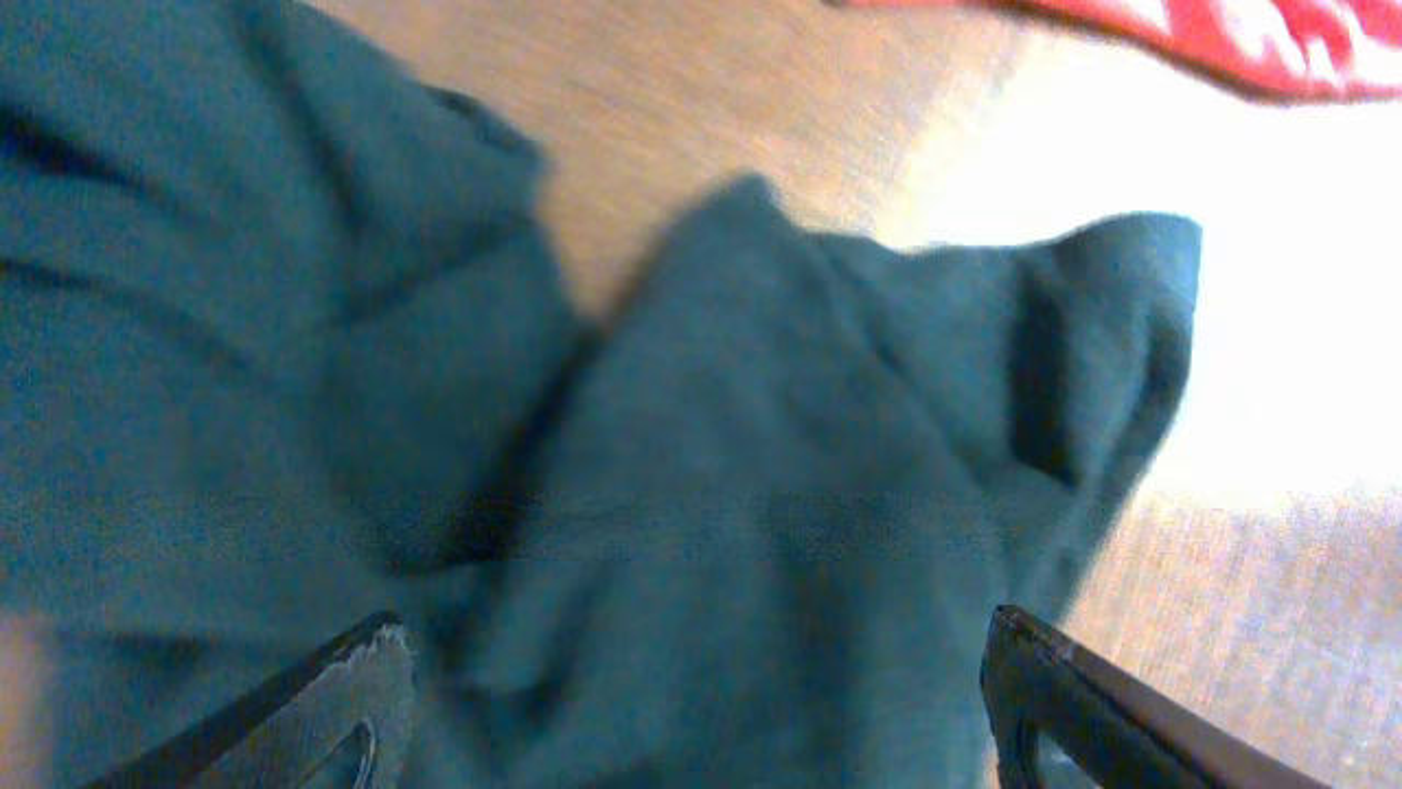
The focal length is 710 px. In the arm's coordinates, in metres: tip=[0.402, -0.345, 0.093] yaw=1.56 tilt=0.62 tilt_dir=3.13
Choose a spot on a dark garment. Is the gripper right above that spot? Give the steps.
Dark garment: pixel (693, 524)
Going straight down, the gripper lands at: (698, 591)
Gap right in the picture ≈ -0.001 m
Gap up in the picture ≈ 0.015 m
Picture right, in the arm's axes = (cos(yaw), sin(yaw)) = (cos(1.56), sin(1.56)) = (0.011, 1.000)
Picture up, in the arm's axes = (-sin(yaw), cos(yaw)) = (-1.000, 0.011)
Move = gap right × picture right + gap up × picture up = -0.001 × (0.011, 1.000) + 0.015 × (-1.000, 0.011) = (-0.015, -0.001) m
Goal = tip + move = (0.402, -0.345) + (-0.015, -0.001) = (0.387, -0.346) m
Distance to move = √((-0.015)² + (-0.001)²) = 0.015 m
Lined up (within 0.02 m)? 0.015 < 0.02, so yes
